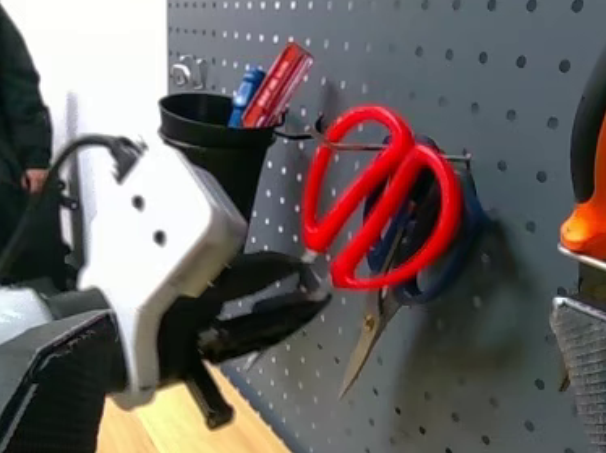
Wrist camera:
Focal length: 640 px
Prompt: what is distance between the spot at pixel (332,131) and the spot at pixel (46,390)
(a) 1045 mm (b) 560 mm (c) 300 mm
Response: (c) 300 mm

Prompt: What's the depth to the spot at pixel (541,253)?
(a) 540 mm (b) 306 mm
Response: (b) 306 mm

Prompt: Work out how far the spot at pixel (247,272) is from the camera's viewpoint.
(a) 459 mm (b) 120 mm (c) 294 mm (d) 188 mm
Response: (c) 294 mm

